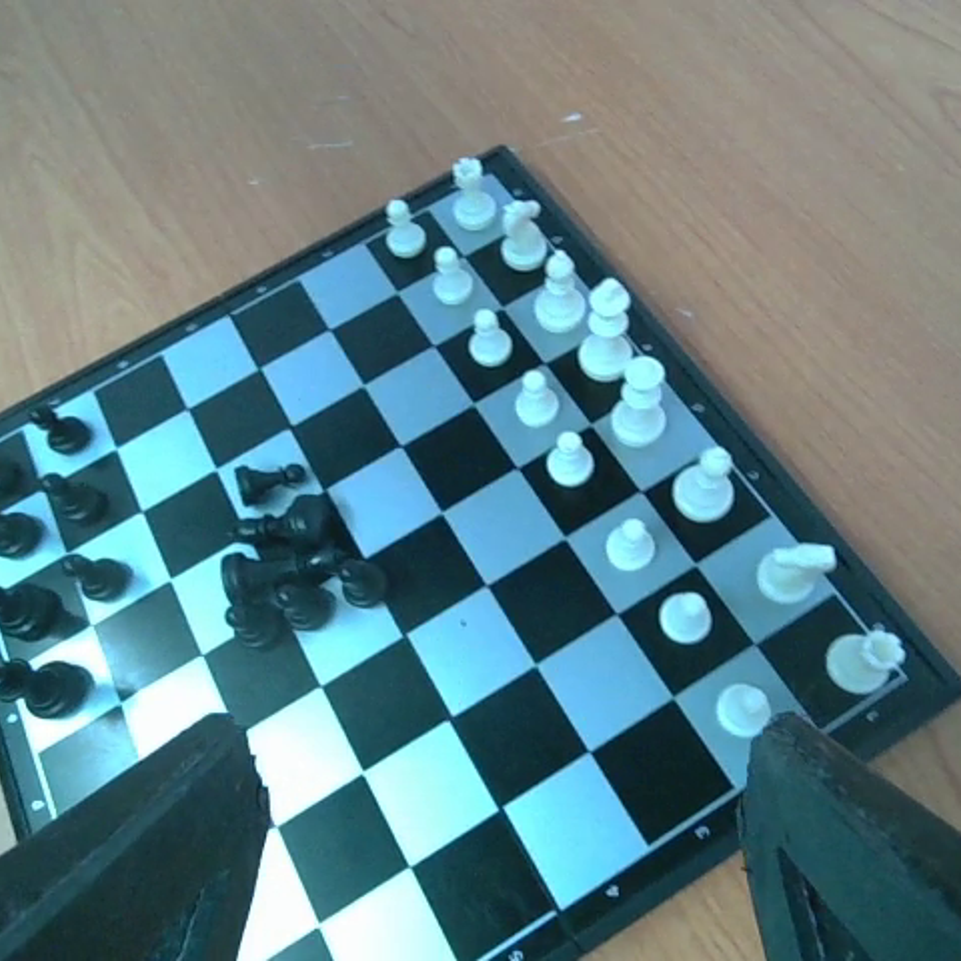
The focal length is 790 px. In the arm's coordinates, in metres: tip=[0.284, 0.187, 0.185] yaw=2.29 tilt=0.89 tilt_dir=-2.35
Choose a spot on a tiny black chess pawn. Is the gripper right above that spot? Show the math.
Tiny black chess pawn: at (53, 689)
Going straight down, the gripper lands at: (547, 809)
Error right in the picture ≈ -0.164 m
Error up in the picture ≈ 0.034 m
Picture right, in the arm's axes = (cos(yaw), sin(yaw)) = (cos(2.29), sin(2.29)) = (-0.659, 0.752)
Picture up, in the arm's axes = (-sin(yaw), cos(yaw)) = (-0.752, -0.659)
Move = error right * picture right + error up * picture up = -0.164 * (-0.659, 0.752) + 0.034 * (-0.752, -0.659) = (0.083, -0.146) m
New position = tip + move = (0.284, 0.187) + (0.083, -0.146) = (0.367, 0.041) m
Distance to move = sqrt(0.083^2 + (-0.146)^2) = 0.168 m
Lined up (within 0.02 m)? 0.168 >= 0.02, so no
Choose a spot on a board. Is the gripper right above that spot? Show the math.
Board: at (501, 769)
Going straight down, the gripper lands at: (547, 809)
Error right in the picture ≈ -0.015 m
Error up in the picture ≈ 0.012 m
Picture right, in the arm's axes = (cos(yaw), sin(yaw)) = (cos(2.29), sin(2.29)) = (-0.659, 0.752)
Picture up, in the arm's axes = (-sin(yaw), cos(yaw)) = (-0.752, -0.659)
Move = error right * picture right + error up * picture up = -0.015 * (-0.659, 0.752) + 0.012 * (-0.752, -0.659) = (0.001, -0.019) m
New position = tip + move = (0.284, 0.187) + (0.001, -0.019) = (0.285, 0.168) m
Distance to move = sqrt(0.001^2 + (-0.019)^2) = 0.019 m
Lined up (within 0.02 m)? 0.019 < 0.02, so yes
